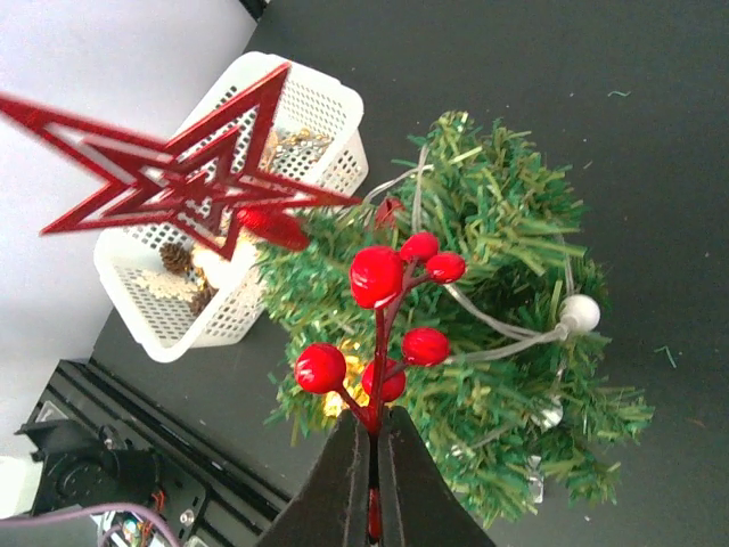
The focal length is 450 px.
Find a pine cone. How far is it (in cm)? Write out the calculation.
Position in the image: (175, 256)
Edges: (175, 243), (175, 274)
Size in pixels = 274 − 243 = 31 px
Physical size ≈ 4.3 cm
Distance from the camera = focal length × physical size / size in pixels = 450 × 4.3 / 31 = 62.4 cm
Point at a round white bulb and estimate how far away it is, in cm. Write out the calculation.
Position in the image: (581, 310)
Edges: (560, 313), (599, 313)
Size in pixels = 599 − 560 = 39 px
Physical size ≈ 1.6 cm
Distance from the camera = focal length × physical size / size in pixels = 450 × 1.6 / 39 = 18.5 cm
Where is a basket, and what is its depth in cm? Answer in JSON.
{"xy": [314, 103], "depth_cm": 52.7}
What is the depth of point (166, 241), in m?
0.63
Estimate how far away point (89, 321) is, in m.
0.74
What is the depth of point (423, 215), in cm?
18.7
